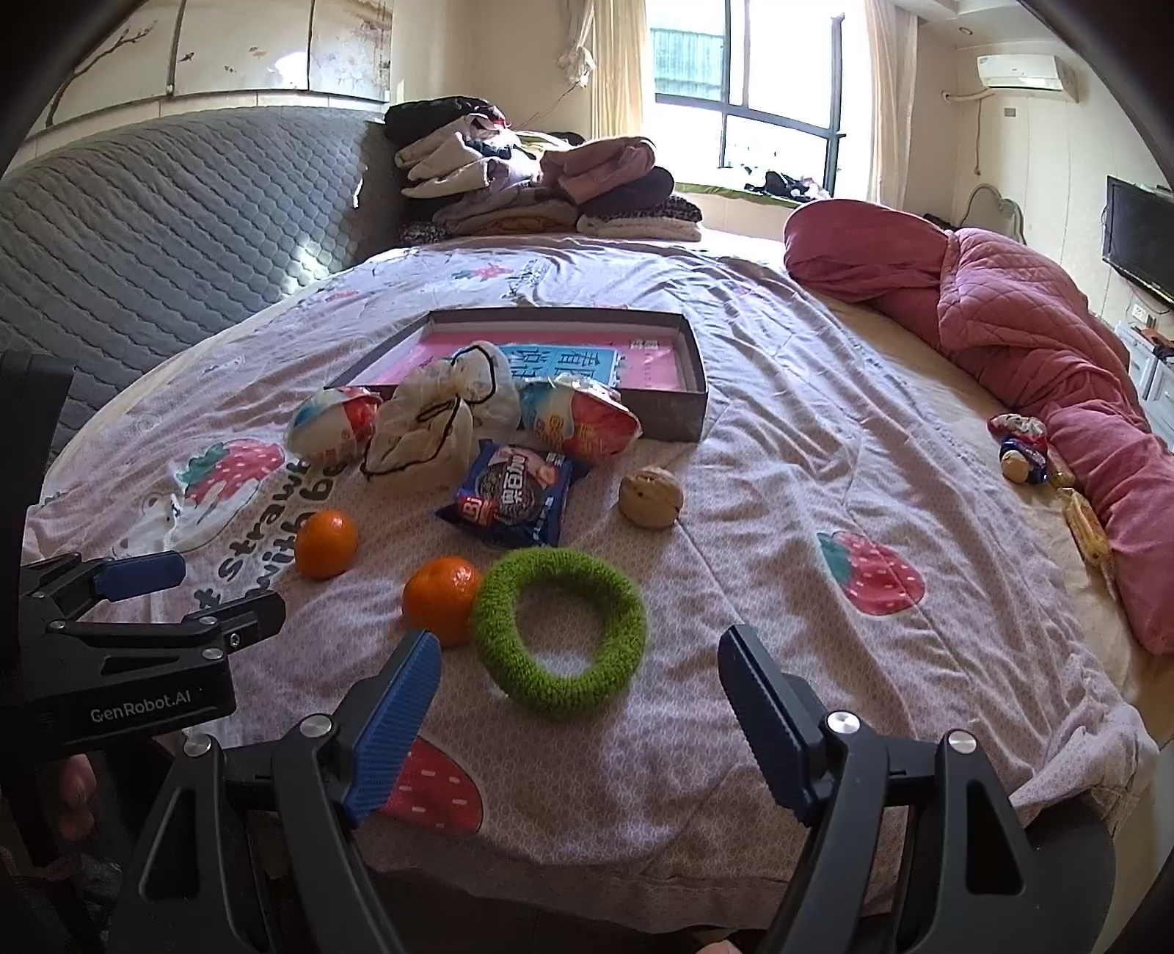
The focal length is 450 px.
Prompt: In a copy of this image mirrored left-to-right, is the blue snack packet located at 511,498 to the right or left of the orange located at 328,538?
Response: Left

Prompt: If the orange located at 328,538 and the blue snack packet located at 511,498 got mixed up and traded places, where would the blue snack packet located at 511,498 sit relative to the orange located at 328,538 afterward, right or left?
Response: Left

